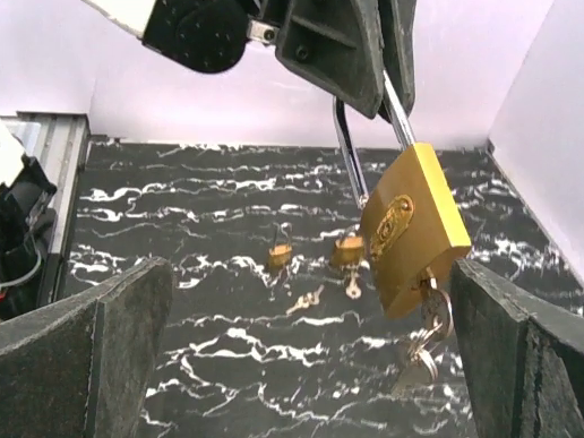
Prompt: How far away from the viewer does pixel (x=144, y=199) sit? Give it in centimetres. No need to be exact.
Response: 69

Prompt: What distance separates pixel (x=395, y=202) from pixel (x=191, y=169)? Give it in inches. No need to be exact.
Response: 24

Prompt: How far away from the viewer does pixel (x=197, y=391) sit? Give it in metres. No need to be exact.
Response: 0.51

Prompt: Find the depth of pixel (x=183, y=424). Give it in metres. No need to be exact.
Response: 0.49

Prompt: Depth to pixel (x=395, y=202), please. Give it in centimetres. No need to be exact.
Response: 18

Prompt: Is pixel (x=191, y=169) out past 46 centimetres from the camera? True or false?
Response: true

